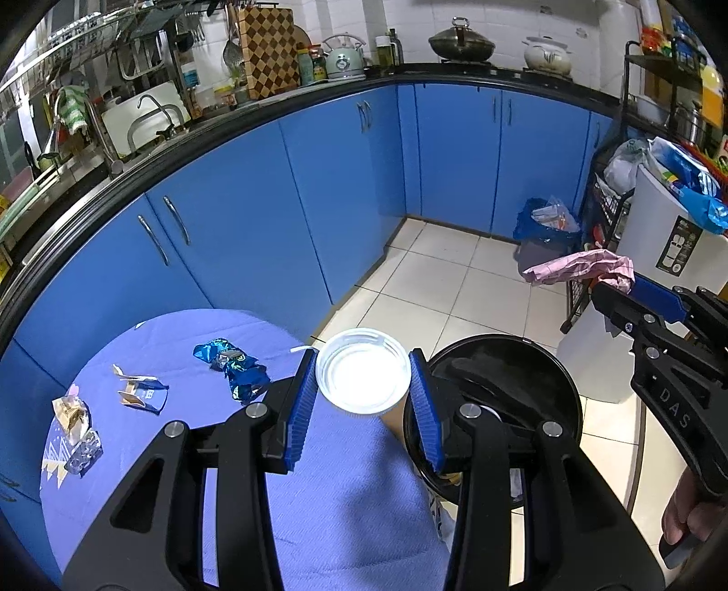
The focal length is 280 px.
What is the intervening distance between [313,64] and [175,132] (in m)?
0.837

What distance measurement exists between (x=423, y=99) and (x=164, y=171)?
1035 millimetres

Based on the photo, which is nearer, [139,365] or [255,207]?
[139,365]

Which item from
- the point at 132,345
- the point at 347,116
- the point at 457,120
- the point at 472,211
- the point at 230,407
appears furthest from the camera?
the point at 472,211

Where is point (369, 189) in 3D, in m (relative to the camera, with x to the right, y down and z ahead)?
(0.026, -0.388, 1.017)

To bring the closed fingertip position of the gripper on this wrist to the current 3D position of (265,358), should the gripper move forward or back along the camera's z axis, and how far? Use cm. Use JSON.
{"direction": "forward", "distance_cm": 14.3}

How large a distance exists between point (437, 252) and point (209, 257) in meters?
1.006

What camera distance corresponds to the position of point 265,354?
0.909ft

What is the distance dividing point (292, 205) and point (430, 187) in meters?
0.810

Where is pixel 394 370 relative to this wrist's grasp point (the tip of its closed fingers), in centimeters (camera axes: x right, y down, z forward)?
(1.4, -0.1, -1.2)

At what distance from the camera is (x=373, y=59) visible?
1.115 meters

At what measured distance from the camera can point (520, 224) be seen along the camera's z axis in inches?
39.36

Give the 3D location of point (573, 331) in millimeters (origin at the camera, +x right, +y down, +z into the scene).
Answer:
(689, 129, 724)

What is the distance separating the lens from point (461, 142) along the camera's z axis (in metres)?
1.027

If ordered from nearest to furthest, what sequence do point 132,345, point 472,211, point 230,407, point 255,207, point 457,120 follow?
point 230,407 < point 132,345 < point 255,207 < point 457,120 < point 472,211

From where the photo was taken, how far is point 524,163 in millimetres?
935

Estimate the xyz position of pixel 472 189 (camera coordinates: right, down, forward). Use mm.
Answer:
(503, -470, 1160)

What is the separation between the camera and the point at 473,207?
1222mm

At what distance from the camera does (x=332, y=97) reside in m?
0.687

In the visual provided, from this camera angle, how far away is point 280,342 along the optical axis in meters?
0.287

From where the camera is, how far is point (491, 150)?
97.5 centimetres

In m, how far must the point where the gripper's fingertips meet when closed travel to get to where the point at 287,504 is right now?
0.150

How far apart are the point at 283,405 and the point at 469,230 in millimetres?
1445

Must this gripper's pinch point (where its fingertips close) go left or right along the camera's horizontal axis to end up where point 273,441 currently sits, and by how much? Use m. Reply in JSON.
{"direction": "left", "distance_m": 0.024}

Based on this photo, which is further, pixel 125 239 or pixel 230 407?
pixel 125 239

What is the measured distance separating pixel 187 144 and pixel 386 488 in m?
0.601

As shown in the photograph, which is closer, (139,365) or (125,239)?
(139,365)
